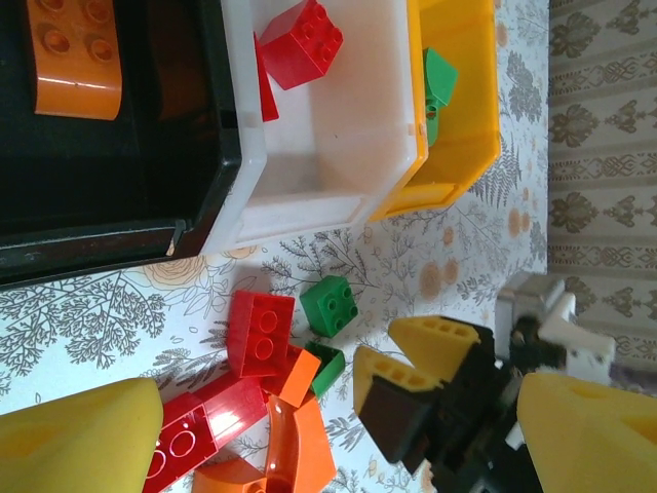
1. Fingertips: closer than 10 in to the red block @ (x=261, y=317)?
yes
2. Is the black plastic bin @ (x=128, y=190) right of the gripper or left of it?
left
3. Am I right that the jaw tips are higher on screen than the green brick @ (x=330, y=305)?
no
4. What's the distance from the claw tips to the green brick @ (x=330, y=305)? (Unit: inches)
7.3 in
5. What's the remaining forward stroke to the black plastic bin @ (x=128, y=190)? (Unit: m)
0.121 m
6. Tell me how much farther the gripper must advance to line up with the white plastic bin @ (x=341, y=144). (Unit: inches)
8.0 in
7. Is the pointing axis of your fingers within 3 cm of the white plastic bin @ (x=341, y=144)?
yes
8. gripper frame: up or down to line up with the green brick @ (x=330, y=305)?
down
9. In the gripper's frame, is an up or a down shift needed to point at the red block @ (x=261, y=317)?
down
